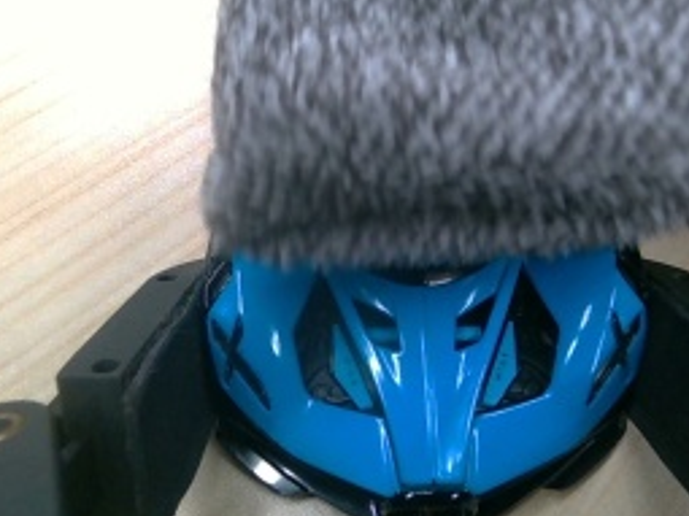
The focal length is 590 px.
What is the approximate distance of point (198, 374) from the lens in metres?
0.079

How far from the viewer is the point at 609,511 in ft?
0.305

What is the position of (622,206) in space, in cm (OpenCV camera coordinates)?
(3.1, -0.6, 6.5)

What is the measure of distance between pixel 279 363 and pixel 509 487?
0.109 feet

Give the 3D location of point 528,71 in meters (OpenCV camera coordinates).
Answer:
(0.019, -0.020, 0.061)

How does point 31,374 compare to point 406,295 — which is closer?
point 406,295

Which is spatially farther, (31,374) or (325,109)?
(31,374)

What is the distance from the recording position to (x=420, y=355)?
7.5cm

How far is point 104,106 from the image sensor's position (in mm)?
140

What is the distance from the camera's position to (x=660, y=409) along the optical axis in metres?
0.078

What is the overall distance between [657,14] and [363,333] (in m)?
0.051

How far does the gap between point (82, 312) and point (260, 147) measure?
2.71 inches

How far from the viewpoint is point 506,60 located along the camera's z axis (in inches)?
2.43

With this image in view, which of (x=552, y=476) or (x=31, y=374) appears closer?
(x=552, y=476)

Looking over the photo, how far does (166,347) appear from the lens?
70 millimetres

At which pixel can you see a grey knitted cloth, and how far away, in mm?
[547,85], 61 mm

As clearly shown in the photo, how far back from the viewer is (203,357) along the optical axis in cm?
8.1

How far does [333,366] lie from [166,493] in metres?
0.025
